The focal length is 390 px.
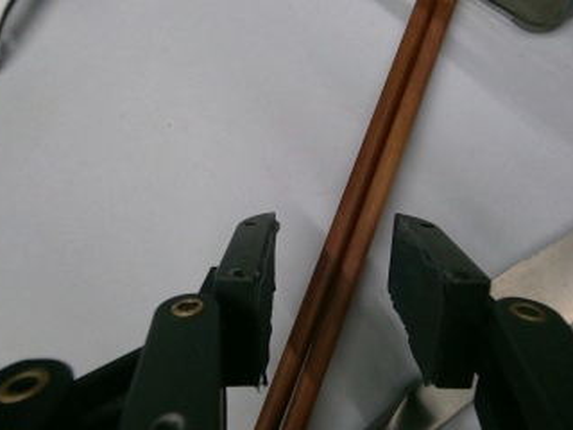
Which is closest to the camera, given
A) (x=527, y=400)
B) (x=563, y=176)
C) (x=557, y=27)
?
(x=527, y=400)

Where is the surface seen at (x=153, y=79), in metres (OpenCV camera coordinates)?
(-0.057, -0.058, 0.166)

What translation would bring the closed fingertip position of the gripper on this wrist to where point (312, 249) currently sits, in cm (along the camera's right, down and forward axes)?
(-0.3, 0.3, 1.4)

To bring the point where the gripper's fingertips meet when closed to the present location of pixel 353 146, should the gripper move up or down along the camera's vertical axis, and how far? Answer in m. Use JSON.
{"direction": "up", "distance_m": 0.033}

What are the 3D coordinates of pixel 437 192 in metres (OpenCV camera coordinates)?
(0.050, -0.007, 0.126)

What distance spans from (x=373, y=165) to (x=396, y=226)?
0.135ft

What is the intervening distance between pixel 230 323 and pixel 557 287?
0.09 m

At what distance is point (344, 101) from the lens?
0.15 meters

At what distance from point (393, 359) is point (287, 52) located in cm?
12.3

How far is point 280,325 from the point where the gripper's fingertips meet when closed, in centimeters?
2.9

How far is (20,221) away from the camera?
0.490 feet

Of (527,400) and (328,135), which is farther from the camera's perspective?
(328,135)

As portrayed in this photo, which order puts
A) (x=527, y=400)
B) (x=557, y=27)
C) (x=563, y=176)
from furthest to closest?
(x=557, y=27) > (x=563, y=176) > (x=527, y=400)

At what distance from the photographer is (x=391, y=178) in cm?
12.5

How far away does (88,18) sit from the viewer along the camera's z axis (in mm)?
189

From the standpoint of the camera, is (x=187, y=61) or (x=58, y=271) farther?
(x=187, y=61)

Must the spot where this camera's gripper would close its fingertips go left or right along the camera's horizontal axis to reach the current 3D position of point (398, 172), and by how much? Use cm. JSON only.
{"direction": "right", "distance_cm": 2.7}

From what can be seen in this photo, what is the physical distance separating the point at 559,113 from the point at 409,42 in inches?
2.27

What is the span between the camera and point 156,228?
13.8 centimetres

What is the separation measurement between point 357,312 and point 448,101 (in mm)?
83

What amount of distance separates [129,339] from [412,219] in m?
0.10

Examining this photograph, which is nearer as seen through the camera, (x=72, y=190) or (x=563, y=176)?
(x=563, y=176)

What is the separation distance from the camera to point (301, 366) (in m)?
0.11

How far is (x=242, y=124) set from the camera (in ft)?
0.49

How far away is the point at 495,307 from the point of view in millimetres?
65

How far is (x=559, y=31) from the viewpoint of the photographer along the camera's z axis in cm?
14.3

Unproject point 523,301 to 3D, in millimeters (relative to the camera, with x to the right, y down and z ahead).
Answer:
(41, 15, 67)
